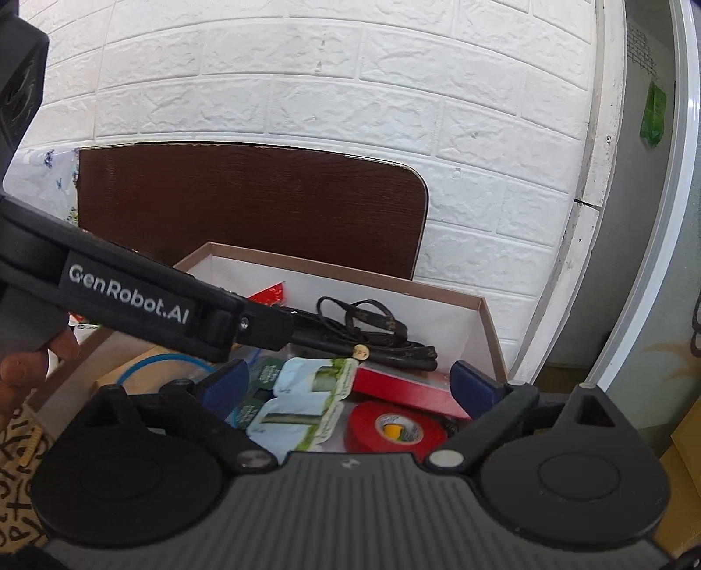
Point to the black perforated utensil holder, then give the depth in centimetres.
No black perforated utensil holder in view.
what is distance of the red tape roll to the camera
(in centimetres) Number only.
21
